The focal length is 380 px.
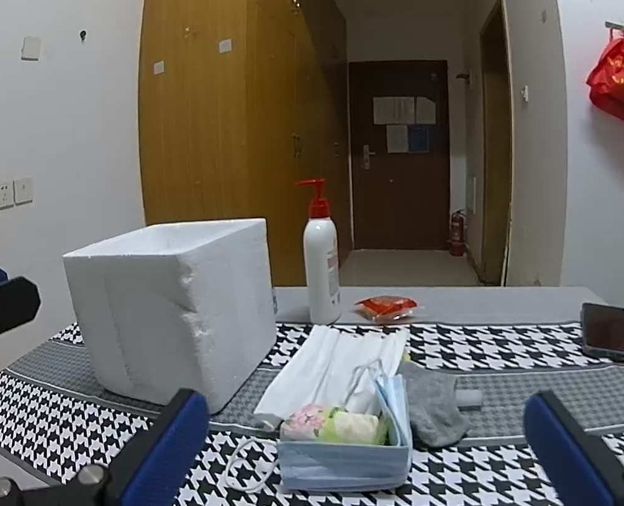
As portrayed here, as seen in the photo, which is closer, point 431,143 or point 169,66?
point 169,66

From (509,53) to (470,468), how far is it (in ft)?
7.197

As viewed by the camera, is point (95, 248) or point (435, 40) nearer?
point (95, 248)

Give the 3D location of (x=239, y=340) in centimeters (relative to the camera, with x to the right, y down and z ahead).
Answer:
(-7.5, 8.6, 37.4)

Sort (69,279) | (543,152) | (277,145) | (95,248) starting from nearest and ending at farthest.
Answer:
(69,279)
(95,248)
(543,152)
(277,145)

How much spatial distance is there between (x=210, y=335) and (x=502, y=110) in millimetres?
2772

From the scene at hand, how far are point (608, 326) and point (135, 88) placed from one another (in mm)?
1944

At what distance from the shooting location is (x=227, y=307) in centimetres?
35.4

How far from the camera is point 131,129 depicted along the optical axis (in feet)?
5.214

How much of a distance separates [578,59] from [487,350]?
4.230 ft

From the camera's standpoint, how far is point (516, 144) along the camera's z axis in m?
1.769

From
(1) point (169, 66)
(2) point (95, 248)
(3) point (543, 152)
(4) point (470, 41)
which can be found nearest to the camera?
(2) point (95, 248)

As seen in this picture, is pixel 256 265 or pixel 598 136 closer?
pixel 256 265

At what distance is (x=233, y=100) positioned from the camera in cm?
150.2

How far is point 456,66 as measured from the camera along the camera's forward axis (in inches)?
132.61

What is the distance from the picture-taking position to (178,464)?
85 mm

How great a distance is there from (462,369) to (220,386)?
0.251 m

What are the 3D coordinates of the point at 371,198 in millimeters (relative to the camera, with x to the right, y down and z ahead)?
(616, -573, 3939)

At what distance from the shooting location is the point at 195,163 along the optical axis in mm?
1614

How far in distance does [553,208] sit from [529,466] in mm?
1395

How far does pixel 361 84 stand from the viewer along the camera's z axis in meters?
3.684

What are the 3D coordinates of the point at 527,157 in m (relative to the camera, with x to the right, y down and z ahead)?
(1.033, -0.493, 1.609)

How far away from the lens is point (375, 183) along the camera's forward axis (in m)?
3.893
